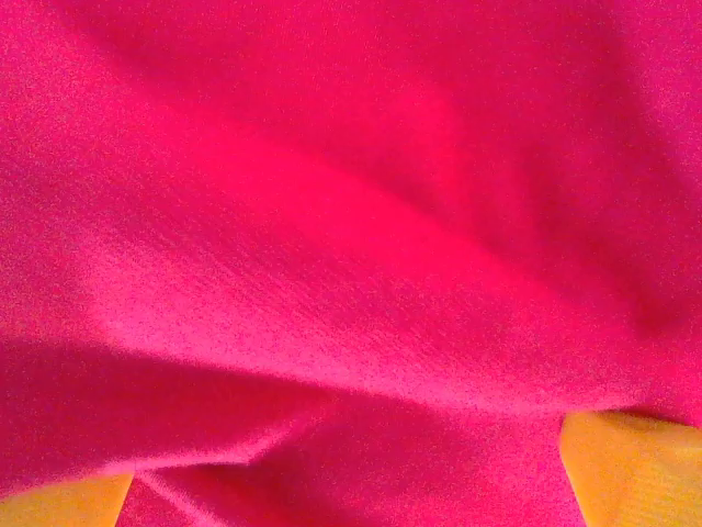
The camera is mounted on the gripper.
<question>Say the depth of the t-shirt near (351, 275).</question>
<answer>Roughly 73mm.</answer>
<question>What's the straight distance from the surface at (495, 273) over to the t-shirt near (351, 275)?</question>
<answer>Roughly 27mm.</answer>
<question>Depth order question: does the surface at (464, 462) come after the surface at (672, 467) going away from the camera?</question>
<answer>Yes.</answer>
<question>i need the depth for the surface at (495, 273)</question>
<answer>Roughly 79mm.</answer>
<question>I'd like the distance from the camera to the surface at (40, 17).</question>
<answer>Roughly 67mm.</answer>
<question>Work out how far the surface at (464, 462) is from the surface at (450, 266).</question>
<answer>Roughly 48mm.</answer>
<question>At what distance from the camera does the surface at (419, 122) appear?</question>
<answer>Roughly 80mm.</answer>
<question>What's the distance from my viewpoint to the surface at (557, 68)?</question>
<answer>Roughly 81mm.</answer>
